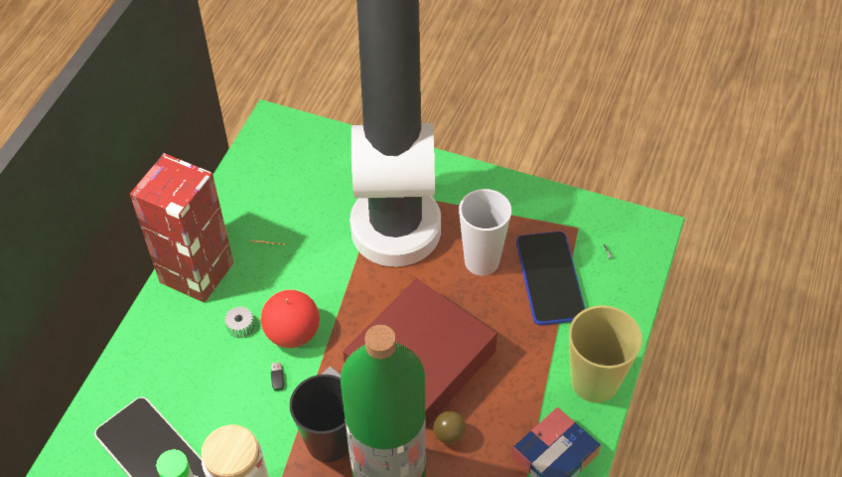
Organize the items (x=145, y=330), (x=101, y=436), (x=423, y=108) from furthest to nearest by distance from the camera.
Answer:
(x=423, y=108), (x=145, y=330), (x=101, y=436)

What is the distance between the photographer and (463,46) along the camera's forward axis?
3133 mm

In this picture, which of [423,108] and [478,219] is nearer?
[478,219]

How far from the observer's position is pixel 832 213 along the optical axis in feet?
9.144

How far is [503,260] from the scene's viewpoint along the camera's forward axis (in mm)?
1571

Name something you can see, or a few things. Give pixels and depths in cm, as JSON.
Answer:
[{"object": "box", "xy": [436, 341], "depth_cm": 144.3}, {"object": "gear", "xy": [239, 322], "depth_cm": 149.2}]

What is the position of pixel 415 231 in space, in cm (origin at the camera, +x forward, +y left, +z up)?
(155.8, 0.7, 1.0)

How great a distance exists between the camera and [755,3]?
3227 millimetres

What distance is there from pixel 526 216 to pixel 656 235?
0.181 metres

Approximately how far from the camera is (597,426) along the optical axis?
4.668ft

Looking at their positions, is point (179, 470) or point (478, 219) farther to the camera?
point (478, 219)

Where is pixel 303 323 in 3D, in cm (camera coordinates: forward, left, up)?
(144.7, 14.7, -10.6)

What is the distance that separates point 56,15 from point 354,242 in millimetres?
1983

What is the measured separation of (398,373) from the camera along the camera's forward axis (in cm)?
115.9

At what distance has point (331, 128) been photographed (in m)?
1.717

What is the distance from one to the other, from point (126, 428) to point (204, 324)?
17.3 cm

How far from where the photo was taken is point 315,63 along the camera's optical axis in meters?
3.098

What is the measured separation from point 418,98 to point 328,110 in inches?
63.35
